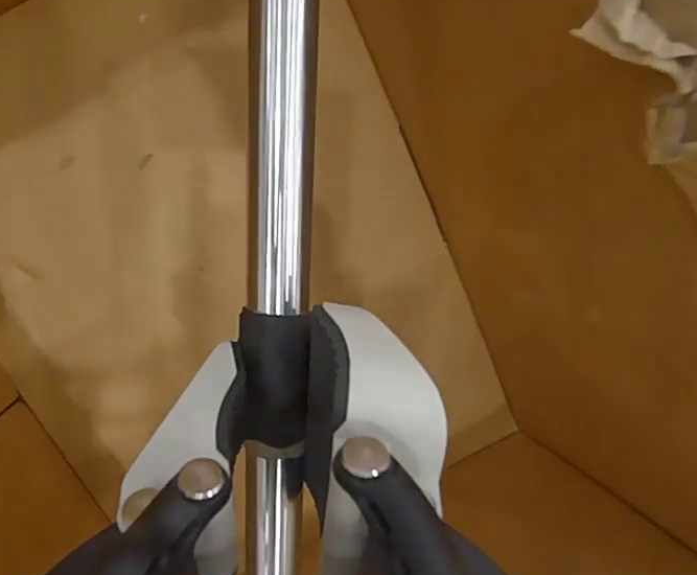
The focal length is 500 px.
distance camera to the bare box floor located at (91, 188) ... 22.0cm.
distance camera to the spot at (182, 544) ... 7.1cm.
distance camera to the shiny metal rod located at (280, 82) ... 10.5cm.
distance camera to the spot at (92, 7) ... 20.9cm.
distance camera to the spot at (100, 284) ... 22.6cm.
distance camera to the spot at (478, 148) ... 18.7cm.
